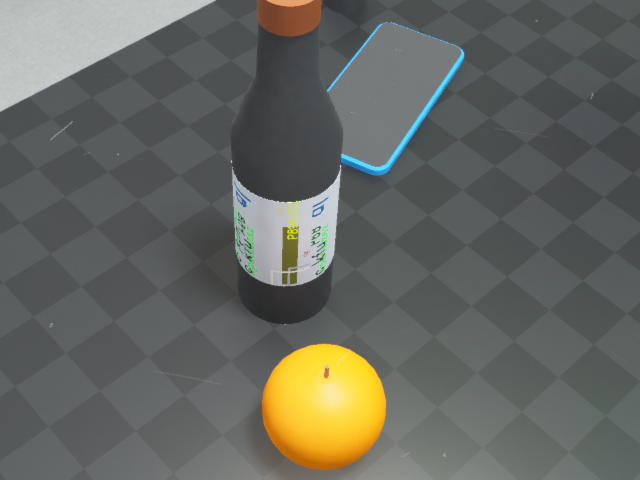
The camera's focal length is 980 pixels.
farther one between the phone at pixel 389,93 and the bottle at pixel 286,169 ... phone
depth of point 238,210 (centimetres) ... 54.7
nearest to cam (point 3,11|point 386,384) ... point 386,384
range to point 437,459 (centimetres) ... 55.4
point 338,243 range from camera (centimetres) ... 65.0
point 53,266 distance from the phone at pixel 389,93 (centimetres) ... 27.7
